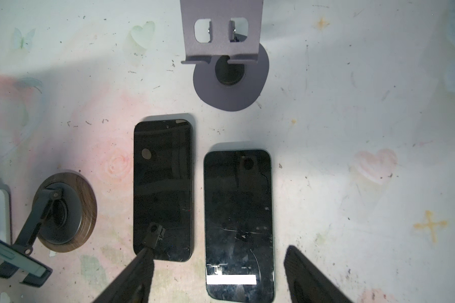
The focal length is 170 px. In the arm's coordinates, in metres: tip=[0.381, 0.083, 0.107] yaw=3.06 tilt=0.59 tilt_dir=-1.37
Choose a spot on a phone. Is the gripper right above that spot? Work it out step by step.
Phone: pixel (238, 203)
Spot straight below the gripper: (230, 216)
Offset right in the picture ≈ 0.008 m
Offset up in the picture ≈ 0.014 m
Picture right, in the arm's axes = (cos(yaw), sin(yaw)) = (cos(3.06), sin(3.06)) = (-0.997, 0.082)
Picture up, in the arm's axes = (-sin(yaw), cos(yaw)) = (-0.082, -0.997)
Move = offset right × picture right + offset up × picture up = 0.008 × (-0.997, 0.082) + 0.014 × (-0.082, -0.997) = (-0.009, -0.013) m
Goal = tip + move = (0.381, 0.083) + (-0.009, -0.013) = (0.372, 0.070) m
Length of the move = √((-0.009)² + (-0.013)²) = 0.016 m
Lined up (within 0.02 m)? 0.016 < 0.02, so yes
